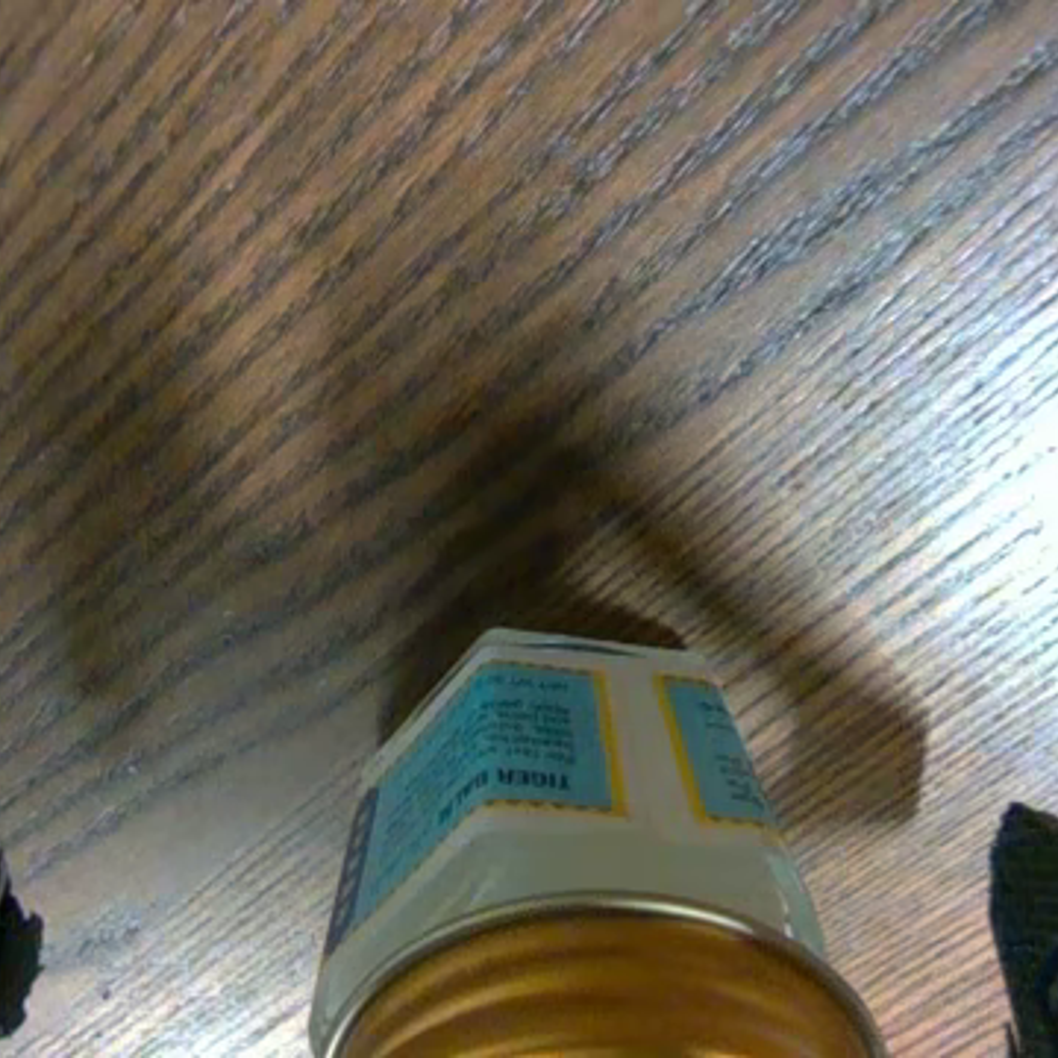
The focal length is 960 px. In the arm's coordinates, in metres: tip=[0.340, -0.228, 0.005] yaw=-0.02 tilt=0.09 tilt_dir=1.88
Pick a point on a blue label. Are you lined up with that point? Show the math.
Blue label: at (715, 762)
Going straight down, the gripper lands at: (464, 792)
Error right in the picture ≈ 0.022 m
Error up in the picture ≈ 0.019 m
Picture right, in the arm's axes = (cos(yaw), sin(yaw)) = (cos(-0.02), sin(-0.02)) = (1.000, -0.020)
Picture up, in the arm's axes = (-sin(yaw), cos(yaw)) = (0.020, 1.000)
Move = error right × picture right + error up × picture up = 0.022 × (1.000, -0.020) + 0.019 × (0.020, 1.000) = (0.022, 0.019) m
Target = tip + move = (0.340, -0.228) + (0.022, 0.019) = (0.362, -0.209) m
Distance to move = √(0.022² + 0.019²) = 0.029 m
Lined up (within 0.02 m)? 0.029 ≥ 0.02, so no
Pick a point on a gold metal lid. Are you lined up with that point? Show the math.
Gold metal lid: at (592, 980)
Going straight down, the gripper lands at: (464, 792)
Error right in the picture ≈ 0.009 m
Error up in the picture ≈ 0.020 m (measured parallel to the ground, though from here the point appears below the landing spot)
Picture right, in the arm's axes = (cos(yaw), sin(yaw)) = (cos(-0.02), sin(-0.02)) = (1.000, -0.020)
Picture up, in the arm's axes = (-sin(yaw), cos(yaw)) = (0.020, 1.000)
Move = error right × picture right + error up × picture up = 0.009 × (1.000, -0.020) + 0.020 × (0.020, 1.000) = (0.009, 0.020) m
Target = tip + move = (0.340, -0.228) + (0.009, 0.020) = (0.349, -0.208) m
Distance to move = √(0.009² + 0.020²) = 0.022 m
Lined up (within 0.02 m)? 0.022 ≥ 0.02, so no
